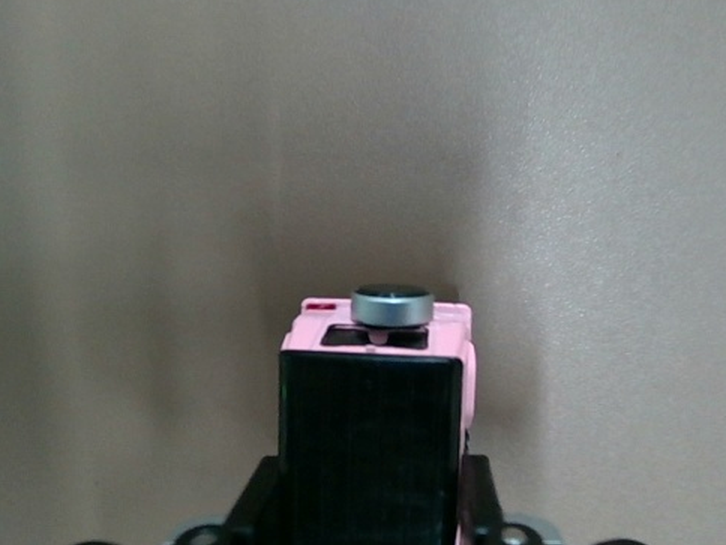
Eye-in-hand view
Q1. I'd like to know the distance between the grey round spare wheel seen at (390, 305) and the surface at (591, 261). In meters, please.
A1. roughly 0.070 meters

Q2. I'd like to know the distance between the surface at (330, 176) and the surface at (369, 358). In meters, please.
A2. roughly 0.068 meters

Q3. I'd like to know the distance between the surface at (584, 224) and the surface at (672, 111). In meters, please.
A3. roughly 0.041 meters

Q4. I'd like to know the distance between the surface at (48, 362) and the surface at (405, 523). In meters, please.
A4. roughly 0.131 meters

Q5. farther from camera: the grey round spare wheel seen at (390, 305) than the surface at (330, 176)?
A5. no

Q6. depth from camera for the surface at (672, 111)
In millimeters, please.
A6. roughly 162 millimeters

